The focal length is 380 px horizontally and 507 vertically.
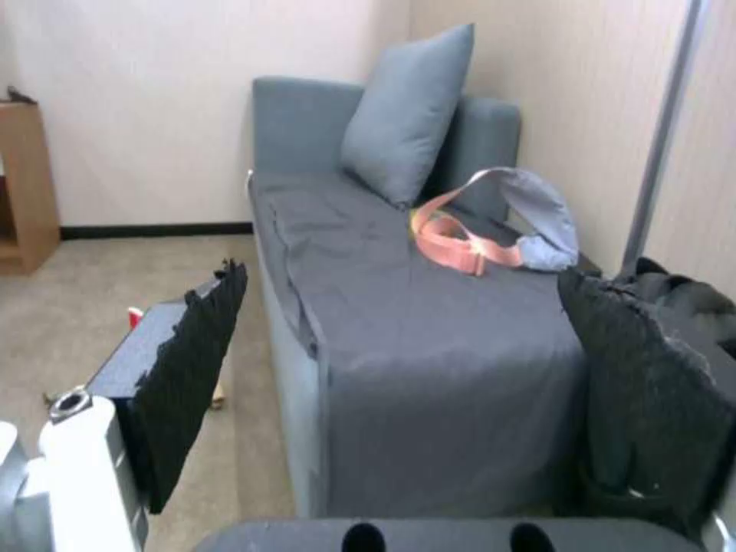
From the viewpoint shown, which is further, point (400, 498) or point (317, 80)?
point (317, 80)

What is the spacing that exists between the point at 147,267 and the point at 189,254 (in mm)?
186

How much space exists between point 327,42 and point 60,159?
1233 millimetres

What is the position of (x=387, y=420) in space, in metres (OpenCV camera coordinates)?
(0.024, 0.150, 0.519)

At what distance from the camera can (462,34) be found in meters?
1.160

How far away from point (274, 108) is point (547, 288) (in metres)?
1.337

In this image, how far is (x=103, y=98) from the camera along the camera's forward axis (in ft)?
5.157

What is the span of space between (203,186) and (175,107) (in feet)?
0.928

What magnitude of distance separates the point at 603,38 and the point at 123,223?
1.899m

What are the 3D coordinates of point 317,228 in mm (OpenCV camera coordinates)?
(-135, -93, 965)

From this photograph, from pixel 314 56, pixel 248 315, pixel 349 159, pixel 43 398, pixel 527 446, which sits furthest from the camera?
pixel 314 56

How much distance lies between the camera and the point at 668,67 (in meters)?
0.766

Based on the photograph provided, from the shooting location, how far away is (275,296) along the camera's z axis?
0.719 m

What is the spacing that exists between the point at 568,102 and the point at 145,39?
1.643 meters

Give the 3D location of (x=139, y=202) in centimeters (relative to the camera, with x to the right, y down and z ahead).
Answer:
(-106.4, -25.4, 170.8)

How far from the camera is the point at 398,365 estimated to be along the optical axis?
1.737 feet

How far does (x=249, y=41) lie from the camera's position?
5.583ft

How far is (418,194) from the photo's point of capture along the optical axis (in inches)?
49.88

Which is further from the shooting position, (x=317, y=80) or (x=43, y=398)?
(x=317, y=80)

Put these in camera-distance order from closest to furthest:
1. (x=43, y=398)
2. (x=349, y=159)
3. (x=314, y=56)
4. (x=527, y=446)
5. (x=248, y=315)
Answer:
(x=527, y=446) < (x=43, y=398) < (x=248, y=315) < (x=349, y=159) < (x=314, y=56)

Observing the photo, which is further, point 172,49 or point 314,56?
point 314,56

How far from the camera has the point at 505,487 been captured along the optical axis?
0.655 meters

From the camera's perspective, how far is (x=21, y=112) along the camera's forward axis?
1.363 metres
